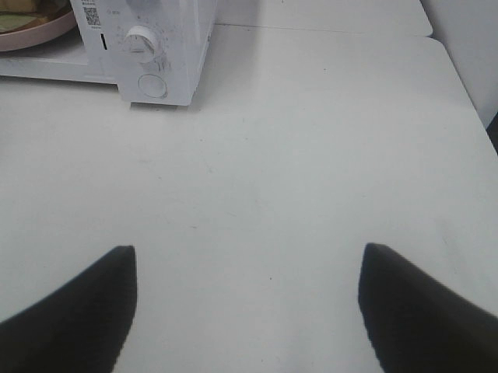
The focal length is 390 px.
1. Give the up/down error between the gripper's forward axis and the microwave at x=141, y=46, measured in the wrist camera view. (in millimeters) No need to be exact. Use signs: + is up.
47
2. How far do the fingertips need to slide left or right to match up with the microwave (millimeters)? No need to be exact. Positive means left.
113
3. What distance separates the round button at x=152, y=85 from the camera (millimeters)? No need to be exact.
497
